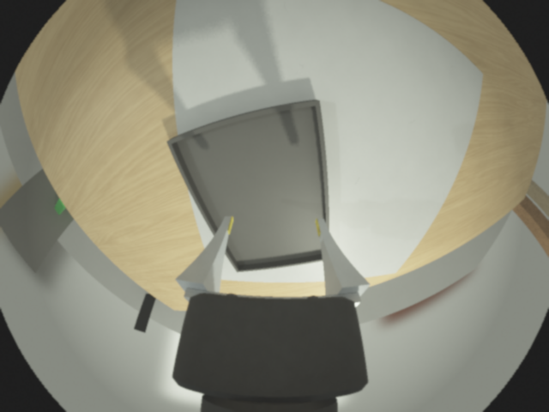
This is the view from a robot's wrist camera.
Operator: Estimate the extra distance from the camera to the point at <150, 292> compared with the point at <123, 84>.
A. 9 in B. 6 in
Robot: A. 9 in
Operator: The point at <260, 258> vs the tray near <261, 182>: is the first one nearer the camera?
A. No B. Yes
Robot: A. No
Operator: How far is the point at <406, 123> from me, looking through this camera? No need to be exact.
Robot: 5 in
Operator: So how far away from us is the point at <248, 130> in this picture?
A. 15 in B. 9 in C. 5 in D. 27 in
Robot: C. 5 in
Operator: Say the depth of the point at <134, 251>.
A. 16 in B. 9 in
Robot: B. 9 in
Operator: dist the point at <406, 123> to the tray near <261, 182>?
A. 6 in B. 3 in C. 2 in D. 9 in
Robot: A. 6 in
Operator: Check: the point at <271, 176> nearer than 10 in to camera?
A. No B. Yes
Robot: B. Yes
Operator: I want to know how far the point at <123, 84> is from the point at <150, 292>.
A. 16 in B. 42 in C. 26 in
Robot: A. 16 in
